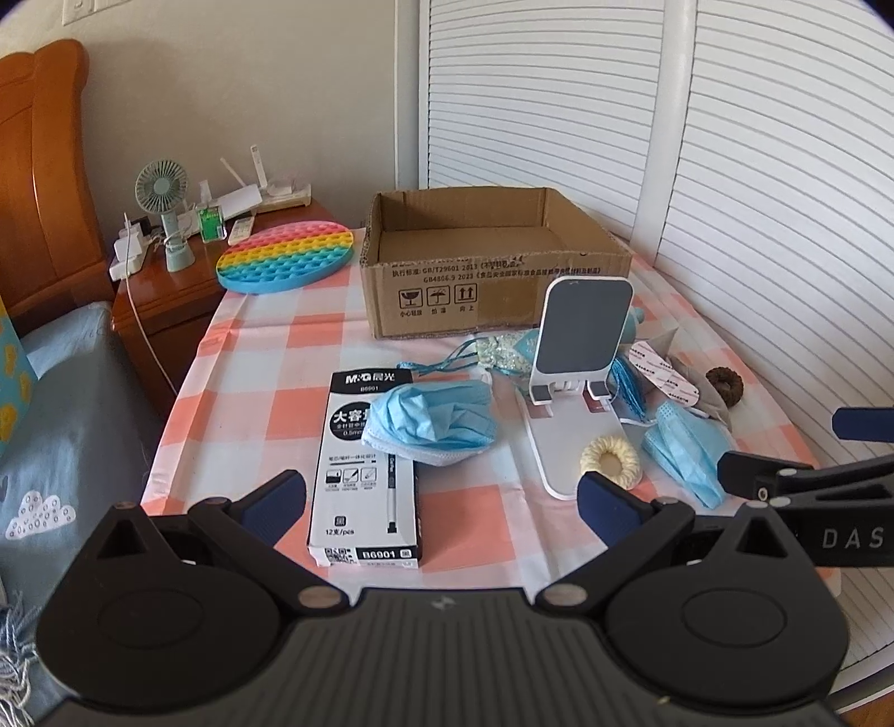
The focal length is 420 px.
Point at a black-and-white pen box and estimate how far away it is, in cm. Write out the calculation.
Position in the image: (366, 475)
Opposite edges: (316, 472), (413, 466)
Size in the image = √((413 − 316)² + (472 − 466)²) = 97 px
True size ≈ 6.2 cm
Distance = focal length × true size ÷ size in the image = 420 × 6.2 ÷ 97 = 26.8 cm
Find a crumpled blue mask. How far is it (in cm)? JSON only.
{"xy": [433, 422], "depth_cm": 24.5}
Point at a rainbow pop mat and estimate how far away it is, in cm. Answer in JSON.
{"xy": [285, 263], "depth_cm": 49.2}
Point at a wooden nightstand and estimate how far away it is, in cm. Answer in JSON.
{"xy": [162, 291], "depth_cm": 59.0}
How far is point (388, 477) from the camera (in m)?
0.249
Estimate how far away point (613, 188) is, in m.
0.599
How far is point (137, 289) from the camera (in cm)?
59.8
